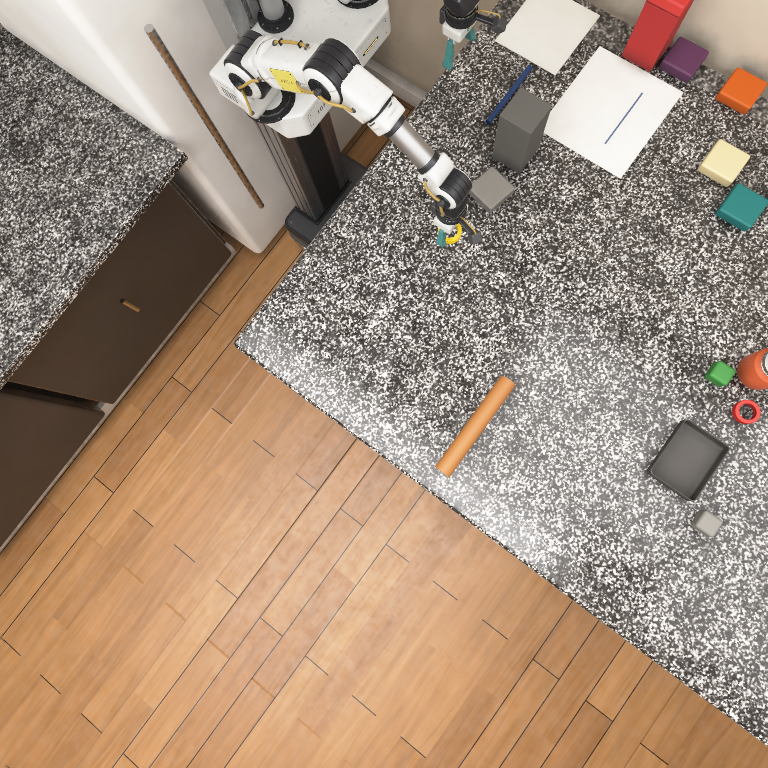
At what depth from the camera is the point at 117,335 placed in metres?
2.11

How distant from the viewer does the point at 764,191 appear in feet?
4.71

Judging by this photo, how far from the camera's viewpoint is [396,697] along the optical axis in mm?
2205

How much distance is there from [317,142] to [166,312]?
92.6 cm

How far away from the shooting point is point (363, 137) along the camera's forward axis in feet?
8.57

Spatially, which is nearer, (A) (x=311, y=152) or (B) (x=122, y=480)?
(A) (x=311, y=152)

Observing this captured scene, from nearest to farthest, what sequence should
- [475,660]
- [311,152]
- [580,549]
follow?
[580,549] < [311,152] < [475,660]

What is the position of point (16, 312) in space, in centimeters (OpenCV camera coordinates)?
(-106.7, -20.8, 162.1)

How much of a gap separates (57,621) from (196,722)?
2.403ft

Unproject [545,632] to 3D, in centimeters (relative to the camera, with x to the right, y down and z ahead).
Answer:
(63.6, 97.8, 219.7)

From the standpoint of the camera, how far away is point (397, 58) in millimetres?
2445

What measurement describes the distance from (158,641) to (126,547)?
1.351 ft

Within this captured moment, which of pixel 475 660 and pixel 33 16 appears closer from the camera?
pixel 33 16

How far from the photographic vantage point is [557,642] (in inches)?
86.13

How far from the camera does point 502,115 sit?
1.34 meters

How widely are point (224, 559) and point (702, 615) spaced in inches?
69.88

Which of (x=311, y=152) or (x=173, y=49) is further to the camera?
(x=311, y=152)

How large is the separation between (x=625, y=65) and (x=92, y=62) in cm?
141.3

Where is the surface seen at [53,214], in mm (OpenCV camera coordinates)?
(-984, -505, 1663)

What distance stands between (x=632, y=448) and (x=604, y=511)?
16.8cm

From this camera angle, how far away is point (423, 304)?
4.801ft

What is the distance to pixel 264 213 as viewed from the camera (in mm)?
2355

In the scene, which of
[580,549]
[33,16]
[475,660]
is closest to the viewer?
[580,549]
